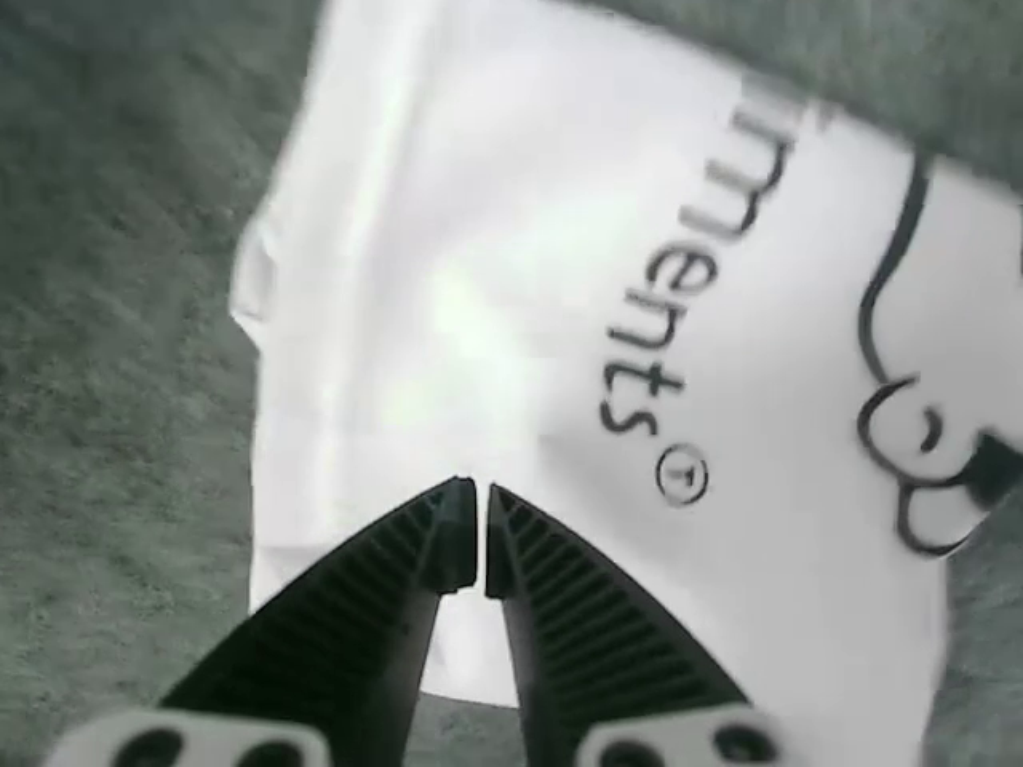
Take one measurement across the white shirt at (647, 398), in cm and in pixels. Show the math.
Real span ≈ 18.6 cm
Edge pixels: (239, 253), (983, 518)
Span in the image = √((983 - 239)² + (518 - 253)²) = 790 px
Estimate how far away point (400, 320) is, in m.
0.15
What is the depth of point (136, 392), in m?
0.17
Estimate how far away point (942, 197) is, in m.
0.15
